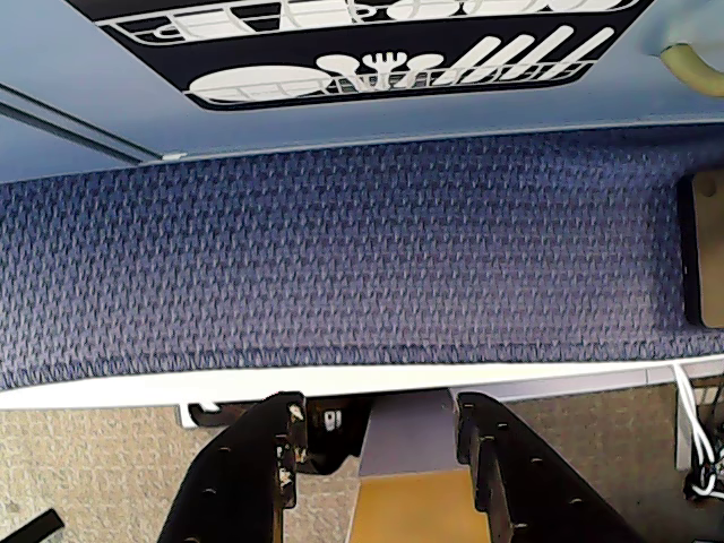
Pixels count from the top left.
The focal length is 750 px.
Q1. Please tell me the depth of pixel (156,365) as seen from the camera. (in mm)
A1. approximately 341 mm

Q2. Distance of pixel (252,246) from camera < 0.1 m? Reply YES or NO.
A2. NO

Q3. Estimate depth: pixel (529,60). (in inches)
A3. approximately 8.6 in

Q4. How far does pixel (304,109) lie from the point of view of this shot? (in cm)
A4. approximately 25.3 cm

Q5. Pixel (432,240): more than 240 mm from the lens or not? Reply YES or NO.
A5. YES

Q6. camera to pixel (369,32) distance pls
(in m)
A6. approximately 0.182 m

